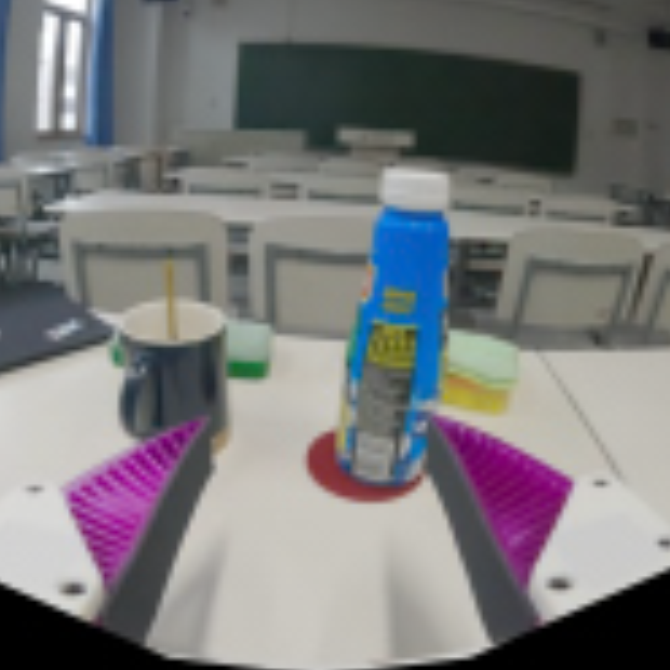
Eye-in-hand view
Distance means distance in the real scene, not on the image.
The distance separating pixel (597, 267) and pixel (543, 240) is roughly 26.3 cm.
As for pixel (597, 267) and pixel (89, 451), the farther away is pixel (597, 267).
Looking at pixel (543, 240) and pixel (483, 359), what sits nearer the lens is pixel (483, 359).
